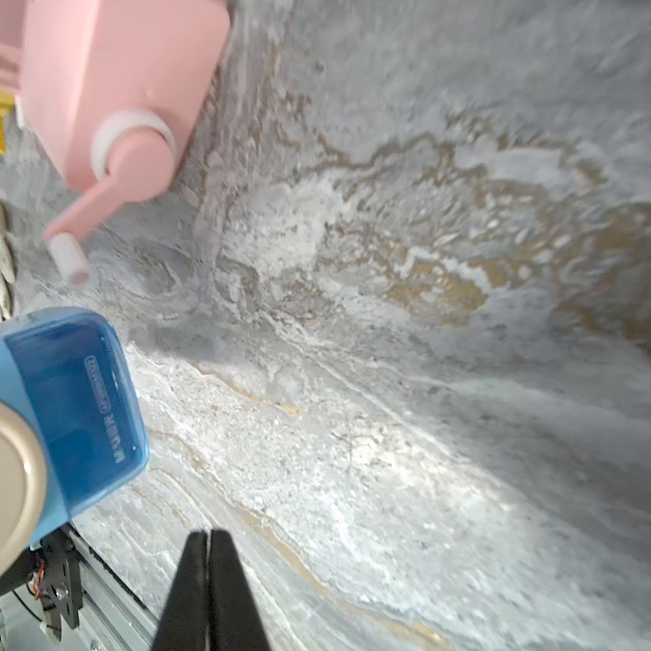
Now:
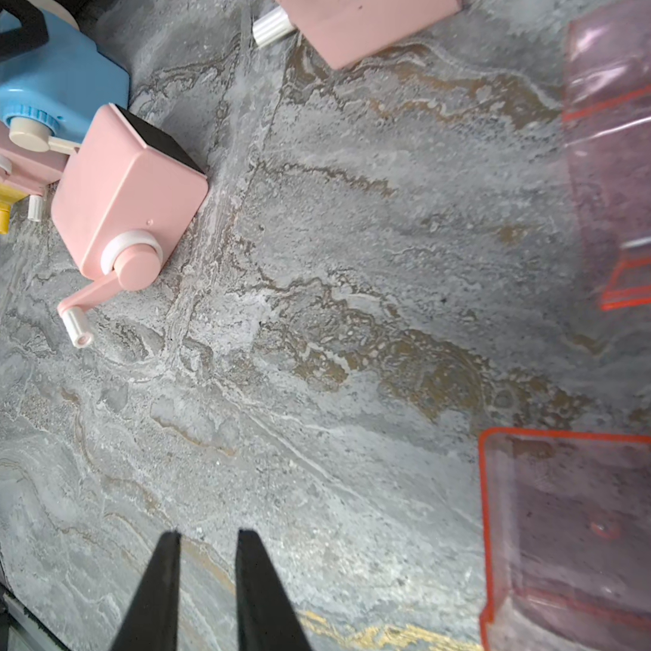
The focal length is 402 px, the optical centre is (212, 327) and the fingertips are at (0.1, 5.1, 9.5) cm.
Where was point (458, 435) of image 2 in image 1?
out of view
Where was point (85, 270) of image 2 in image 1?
[68, 178]
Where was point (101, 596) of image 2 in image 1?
[158, 552]
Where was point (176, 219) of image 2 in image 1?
[188, 80]
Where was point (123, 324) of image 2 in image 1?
[142, 247]
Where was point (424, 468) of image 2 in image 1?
[650, 456]
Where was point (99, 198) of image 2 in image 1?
[67, 65]
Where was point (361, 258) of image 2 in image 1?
[519, 79]
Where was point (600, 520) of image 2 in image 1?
out of view
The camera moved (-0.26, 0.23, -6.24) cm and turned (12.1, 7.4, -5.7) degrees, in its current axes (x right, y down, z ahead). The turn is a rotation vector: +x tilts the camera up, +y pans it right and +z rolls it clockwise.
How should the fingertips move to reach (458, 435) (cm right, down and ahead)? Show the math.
In image 1: out of view, so can't triangulate
Depth by eye ≈ 14.1 cm
Right of the camera ≈ 8.7 cm
Down from the camera ≈ 3.6 cm
From the fingertips = (right, down, depth) - fingertips = (8.7, 3.6, 14.1) - (0.1, 5.1, 9.5) = (8.6, -1.5, 4.6) cm
Is that point where the fingertips would close? no
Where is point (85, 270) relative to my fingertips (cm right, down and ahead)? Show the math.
In image 1: (68, 178)
Lens distortion: small
Corrected for the turn = (68, 178) rotated by (-12.1, -7.4, 5.7) degrees = (28, 248)
Disparity in x = 28 - 85 = -57 px
Pixels from centre = 28 - 212 = -184 px
Depth = (focal length · move right - pixels from centre · move ahead) / disparity = (402 · (-0.26) - (-184) · (-6.24)) / (-57) = (-104.52 - 1148.16) / (-57) = -1252.68 / (-57) = 22.0 cm
Right of the camera ≈ -7.0 cm
Down from the camera ≈ -2.9 cm
From the fingertips = (right, down, depth) - fingertips = (-7.0, -2.9, 22.0) - (0.1, 5.1, 9.5) = (-7.1, -8.0, 12.5) cm
Is that point where the fingertips would close? no
